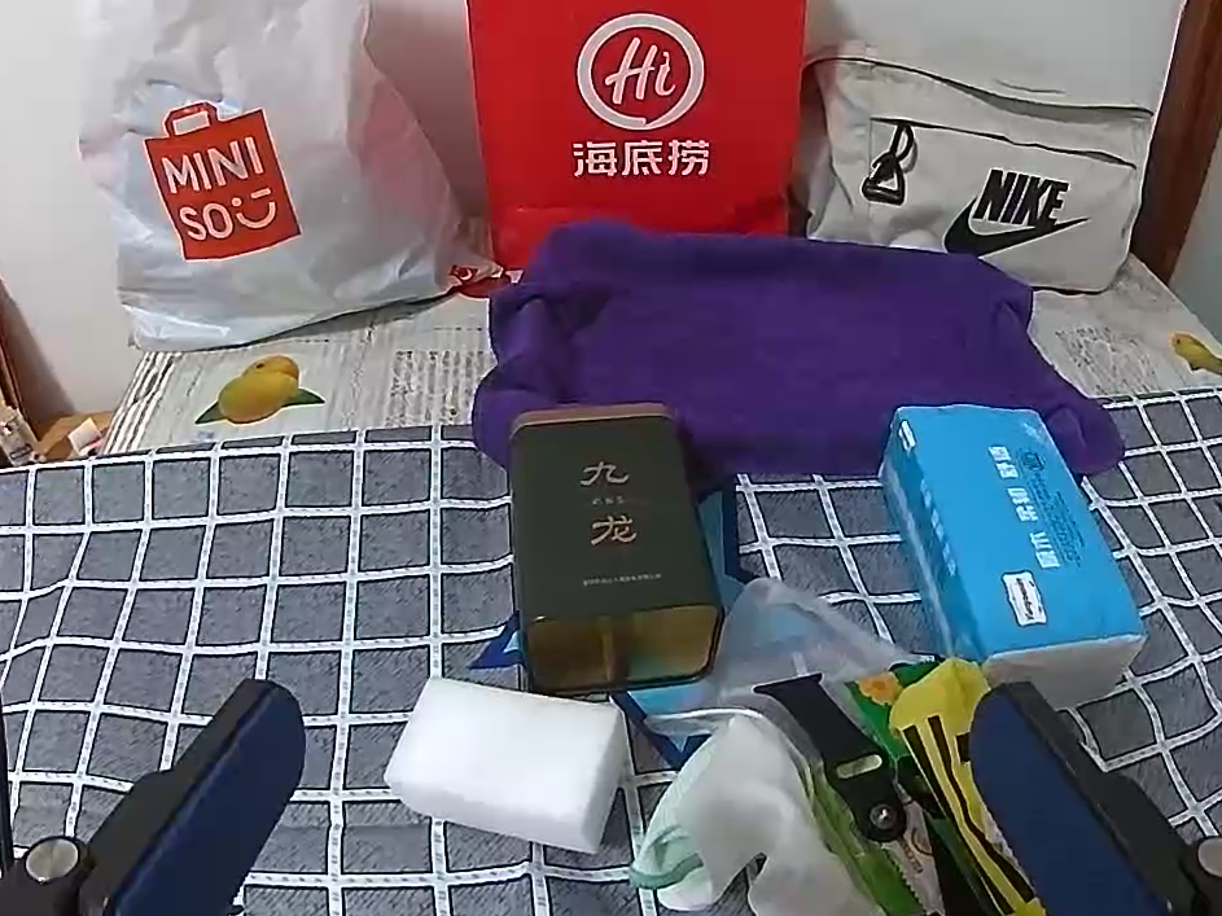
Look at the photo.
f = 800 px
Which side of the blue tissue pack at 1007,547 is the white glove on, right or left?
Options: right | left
left
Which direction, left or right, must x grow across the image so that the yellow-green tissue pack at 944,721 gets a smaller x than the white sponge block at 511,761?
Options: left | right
left
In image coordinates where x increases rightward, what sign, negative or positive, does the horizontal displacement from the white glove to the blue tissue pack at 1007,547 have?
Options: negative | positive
positive
